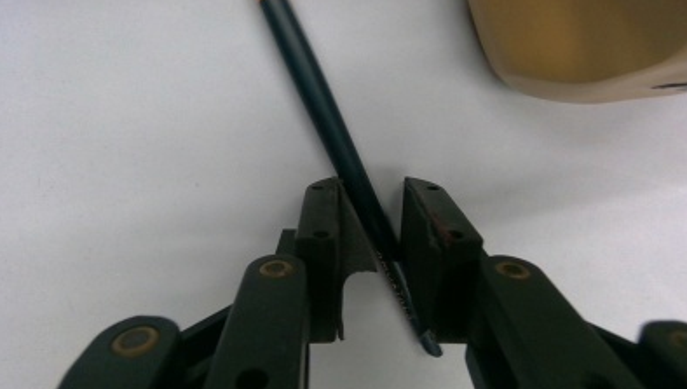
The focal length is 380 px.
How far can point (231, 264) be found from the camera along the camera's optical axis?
105 millimetres

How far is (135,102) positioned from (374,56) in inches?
2.50

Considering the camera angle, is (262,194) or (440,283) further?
(262,194)

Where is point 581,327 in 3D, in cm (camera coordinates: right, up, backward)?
(3.6, -2.0, -5.7)

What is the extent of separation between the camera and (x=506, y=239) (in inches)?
4.34

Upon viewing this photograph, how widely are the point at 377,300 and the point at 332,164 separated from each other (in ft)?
0.14

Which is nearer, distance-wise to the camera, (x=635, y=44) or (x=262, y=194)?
(x=635, y=44)

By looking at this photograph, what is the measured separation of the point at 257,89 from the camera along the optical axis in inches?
3.88

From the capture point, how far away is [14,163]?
0.317 feet

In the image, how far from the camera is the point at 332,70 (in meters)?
0.10

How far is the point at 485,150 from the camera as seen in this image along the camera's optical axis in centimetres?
10.6

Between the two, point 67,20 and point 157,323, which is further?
point 67,20

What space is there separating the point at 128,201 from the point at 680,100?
0.510ft

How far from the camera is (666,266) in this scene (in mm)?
115

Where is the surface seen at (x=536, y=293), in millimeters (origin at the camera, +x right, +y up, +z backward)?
(32, -17, -64)

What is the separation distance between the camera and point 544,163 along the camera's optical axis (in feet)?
0.35

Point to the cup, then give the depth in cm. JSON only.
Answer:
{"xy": [593, 35], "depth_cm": 6.8}

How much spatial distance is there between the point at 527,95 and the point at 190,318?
0.11 metres
